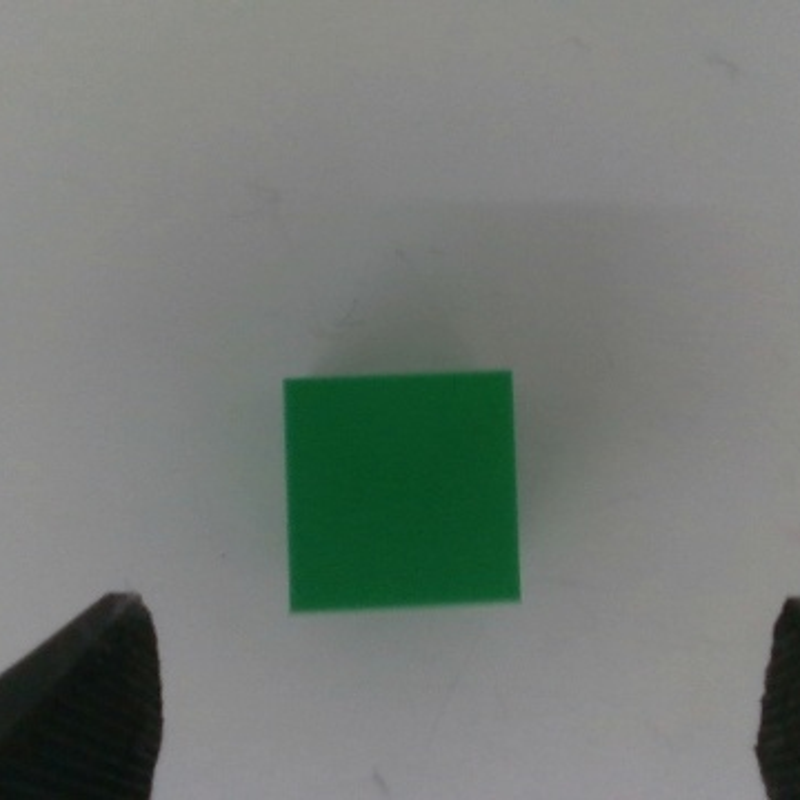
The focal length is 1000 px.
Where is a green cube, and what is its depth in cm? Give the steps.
Location: (398, 436)
Edge pixels: (397, 377), (405, 606)
Span in pixels = sqrt((405 - 397)^2 + (606 - 377)^2) = 229 px
Physical span: about 5.1 cm
Distance = focal length * physical span / span in pixels = 1000 * 5.1 / 229 = 22.3 cm
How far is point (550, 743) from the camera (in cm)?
27.1
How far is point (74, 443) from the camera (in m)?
0.27
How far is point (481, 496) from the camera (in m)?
0.23
